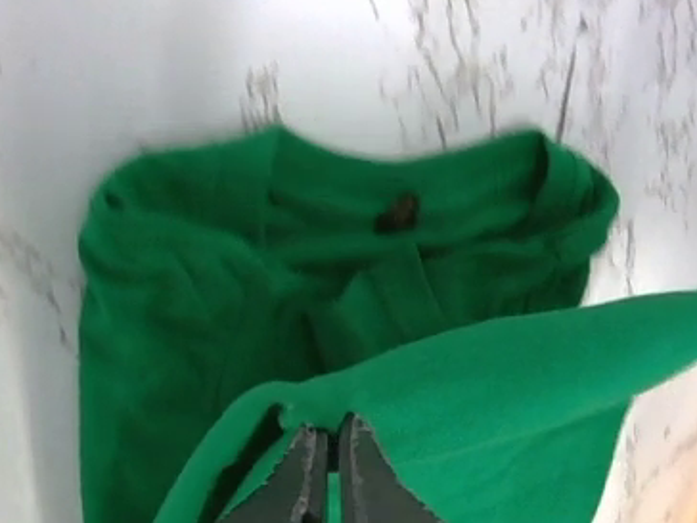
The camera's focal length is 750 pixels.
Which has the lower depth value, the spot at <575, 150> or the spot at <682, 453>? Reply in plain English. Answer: Comparing how far the spot at <575, 150> and the spot at <682, 453> are from the camera, the nearer is the spot at <575, 150>.
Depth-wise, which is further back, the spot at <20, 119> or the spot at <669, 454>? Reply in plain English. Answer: Comparing how far the spot at <20, 119> and the spot at <669, 454> are from the camera, the farther is the spot at <669, 454>.
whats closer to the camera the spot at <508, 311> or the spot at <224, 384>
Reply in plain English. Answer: Checking the spot at <508, 311> against the spot at <224, 384>, the one with less depth is the spot at <224, 384>.
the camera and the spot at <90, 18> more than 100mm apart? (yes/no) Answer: Yes
